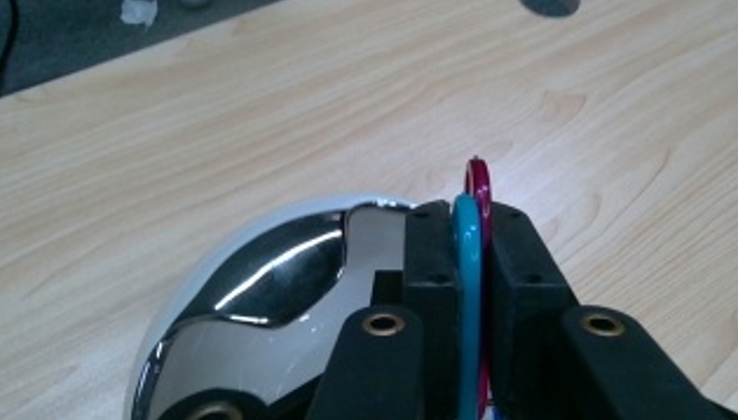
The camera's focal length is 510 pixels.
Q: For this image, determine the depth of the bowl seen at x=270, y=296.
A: 5.5 in
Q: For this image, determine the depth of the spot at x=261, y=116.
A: 12.4 in
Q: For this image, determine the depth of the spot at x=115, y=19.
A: 48.0 in
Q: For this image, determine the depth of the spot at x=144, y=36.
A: 47.1 in
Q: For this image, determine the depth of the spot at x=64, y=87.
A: 12.6 in
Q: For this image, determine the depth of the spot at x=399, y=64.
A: 13.2 in
